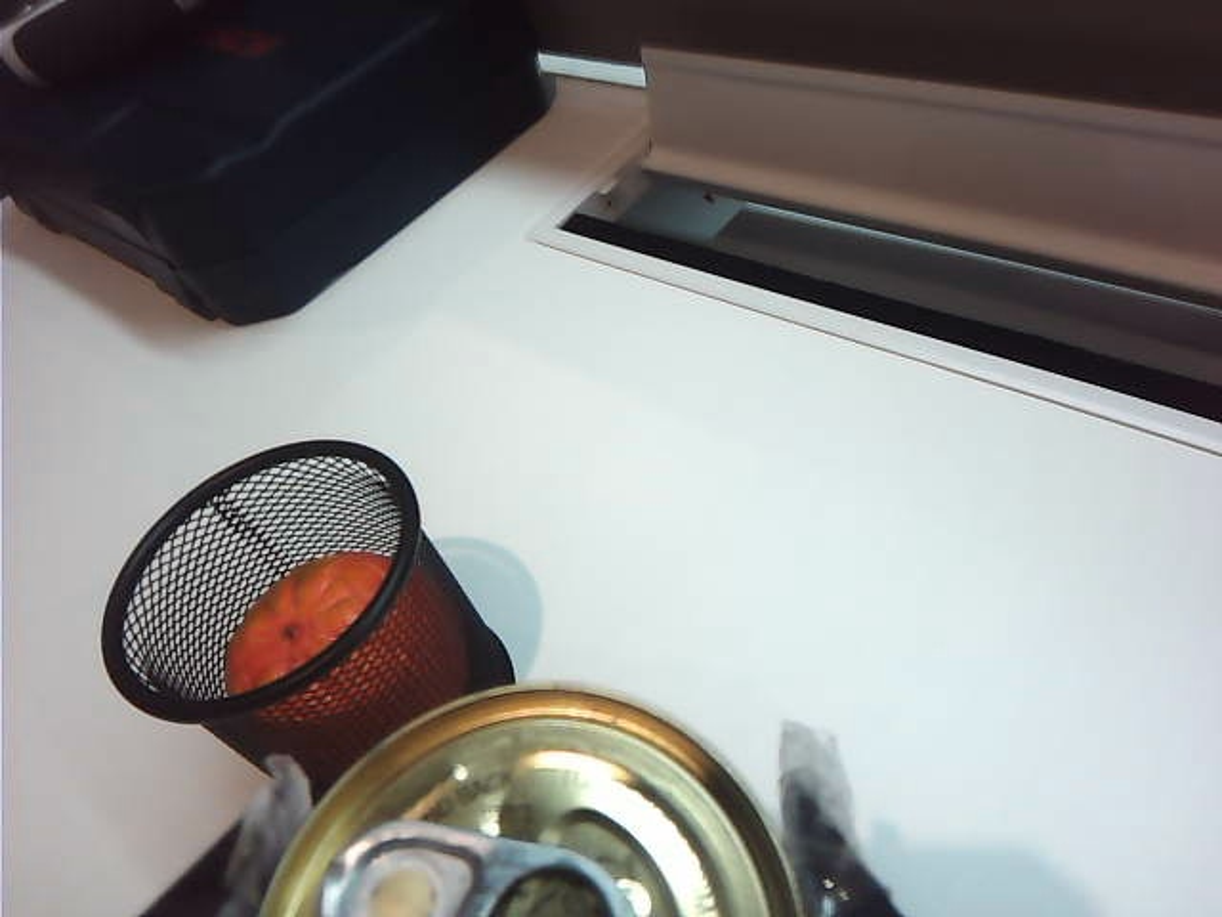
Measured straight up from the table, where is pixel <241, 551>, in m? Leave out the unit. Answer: 0.076
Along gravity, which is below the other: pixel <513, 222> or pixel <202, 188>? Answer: pixel <513, 222>
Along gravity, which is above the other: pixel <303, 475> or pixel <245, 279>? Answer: pixel <303, 475>
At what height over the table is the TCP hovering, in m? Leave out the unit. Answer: 0.177
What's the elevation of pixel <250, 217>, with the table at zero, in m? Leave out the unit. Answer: 0.062
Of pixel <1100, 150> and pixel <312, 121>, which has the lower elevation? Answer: pixel <1100, 150>
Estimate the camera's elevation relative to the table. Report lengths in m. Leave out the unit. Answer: 0.268
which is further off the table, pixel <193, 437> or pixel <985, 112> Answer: pixel <985, 112>
